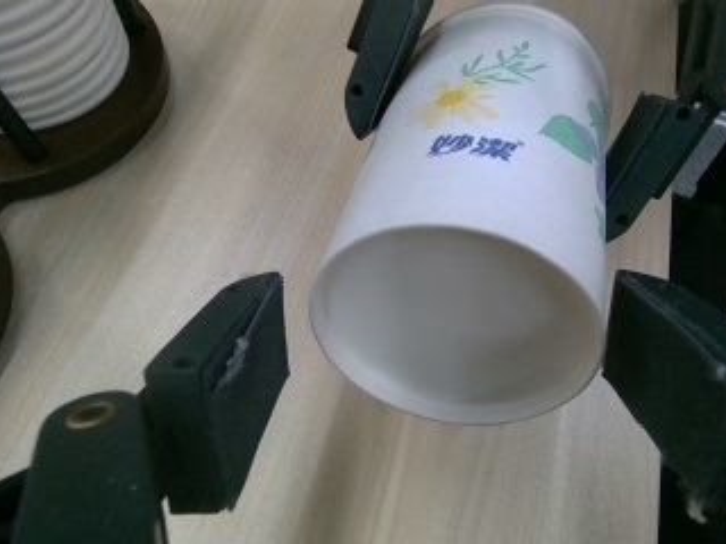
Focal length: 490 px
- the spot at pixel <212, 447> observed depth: 7.0 cm
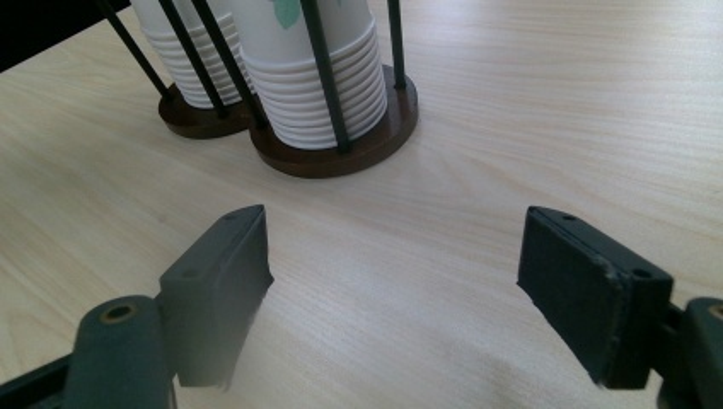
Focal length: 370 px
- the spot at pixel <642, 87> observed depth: 21.1 cm
